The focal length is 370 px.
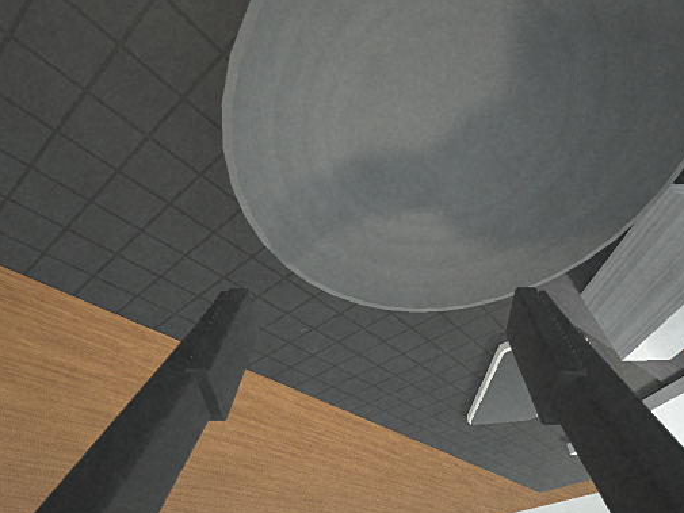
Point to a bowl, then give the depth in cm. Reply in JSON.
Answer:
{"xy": [473, 98], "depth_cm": 14.9}

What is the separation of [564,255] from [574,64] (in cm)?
8.6

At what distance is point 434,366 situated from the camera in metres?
0.320

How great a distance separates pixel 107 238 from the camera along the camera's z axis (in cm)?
20.7

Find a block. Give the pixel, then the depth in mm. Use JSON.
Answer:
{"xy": [683, 271], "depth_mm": 178}

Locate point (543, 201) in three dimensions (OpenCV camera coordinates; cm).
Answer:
(10.0, -2.8, 17.6)

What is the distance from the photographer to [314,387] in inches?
13.28

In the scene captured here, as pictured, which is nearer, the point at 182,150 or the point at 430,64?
the point at 430,64

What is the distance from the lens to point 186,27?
13.7 centimetres

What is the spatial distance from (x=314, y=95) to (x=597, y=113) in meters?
0.117

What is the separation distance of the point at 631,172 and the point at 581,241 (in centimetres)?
3.6

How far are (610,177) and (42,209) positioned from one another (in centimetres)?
26.8

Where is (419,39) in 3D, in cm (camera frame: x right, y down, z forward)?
(2.9, -8.0, 13.4)

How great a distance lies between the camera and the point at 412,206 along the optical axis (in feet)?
0.617

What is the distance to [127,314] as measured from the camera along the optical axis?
0.253 metres

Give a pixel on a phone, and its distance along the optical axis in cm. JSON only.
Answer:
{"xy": [503, 393], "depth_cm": 34.6}

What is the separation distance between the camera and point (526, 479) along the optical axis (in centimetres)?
60.2

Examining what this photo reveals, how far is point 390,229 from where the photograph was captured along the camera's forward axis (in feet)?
0.629
